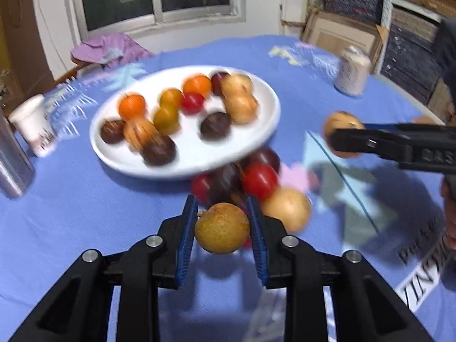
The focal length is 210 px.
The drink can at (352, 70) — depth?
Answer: About 0.321 m.
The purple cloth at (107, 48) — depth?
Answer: About 0.886 m.
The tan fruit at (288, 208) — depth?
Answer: About 0.160 m.
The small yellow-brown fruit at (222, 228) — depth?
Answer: About 0.099 m.
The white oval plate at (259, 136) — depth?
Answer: About 0.210 m.
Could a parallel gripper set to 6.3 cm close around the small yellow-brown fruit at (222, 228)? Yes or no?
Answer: Yes.
